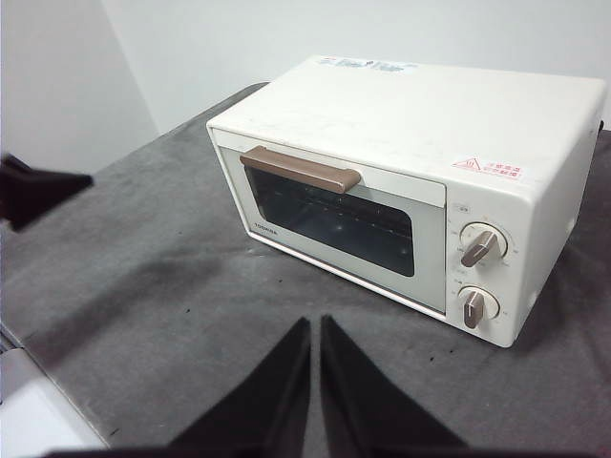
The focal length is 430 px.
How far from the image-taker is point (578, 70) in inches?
25.77

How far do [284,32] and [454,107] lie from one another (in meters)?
0.634

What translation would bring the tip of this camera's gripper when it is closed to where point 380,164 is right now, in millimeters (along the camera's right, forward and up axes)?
(57, 245, 84)

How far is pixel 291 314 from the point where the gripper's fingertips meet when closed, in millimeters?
403

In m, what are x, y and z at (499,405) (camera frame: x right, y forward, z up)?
(0.170, 0.394, -0.163)

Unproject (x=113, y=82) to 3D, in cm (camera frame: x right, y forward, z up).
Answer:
(-67.1, 145.3, 48.8)

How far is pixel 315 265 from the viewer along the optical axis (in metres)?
0.574

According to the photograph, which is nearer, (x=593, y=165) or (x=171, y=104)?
(x=593, y=165)

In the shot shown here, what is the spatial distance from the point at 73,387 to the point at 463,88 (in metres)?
0.538

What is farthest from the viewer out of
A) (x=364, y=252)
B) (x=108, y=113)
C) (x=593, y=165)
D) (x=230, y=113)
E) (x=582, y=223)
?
(x=108, y=113)

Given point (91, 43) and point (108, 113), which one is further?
point (108, 113)

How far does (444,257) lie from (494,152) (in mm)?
100

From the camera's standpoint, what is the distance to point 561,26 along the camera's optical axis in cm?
63.0

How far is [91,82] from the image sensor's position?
1404 mm

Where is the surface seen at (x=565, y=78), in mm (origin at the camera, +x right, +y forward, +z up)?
(245, 419, 145)

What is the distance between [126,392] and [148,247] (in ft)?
0.830

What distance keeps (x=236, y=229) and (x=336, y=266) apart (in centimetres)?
20.6

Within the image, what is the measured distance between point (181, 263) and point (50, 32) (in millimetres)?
1071

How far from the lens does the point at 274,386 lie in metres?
0.084

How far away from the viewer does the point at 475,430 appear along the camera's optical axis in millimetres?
382

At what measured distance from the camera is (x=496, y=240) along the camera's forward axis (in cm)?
33.4

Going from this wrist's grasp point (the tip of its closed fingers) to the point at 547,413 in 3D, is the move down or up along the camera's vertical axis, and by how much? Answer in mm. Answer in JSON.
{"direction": "down", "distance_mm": 135}

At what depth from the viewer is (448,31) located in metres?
0.726

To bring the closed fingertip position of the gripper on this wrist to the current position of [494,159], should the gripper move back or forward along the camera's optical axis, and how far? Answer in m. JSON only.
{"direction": "forward", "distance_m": 0.216}

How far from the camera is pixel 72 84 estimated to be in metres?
1.366

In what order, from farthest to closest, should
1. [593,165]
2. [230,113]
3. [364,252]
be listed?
[593,165] → [230,113] → [364,252]

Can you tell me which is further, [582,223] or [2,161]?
[582,223]
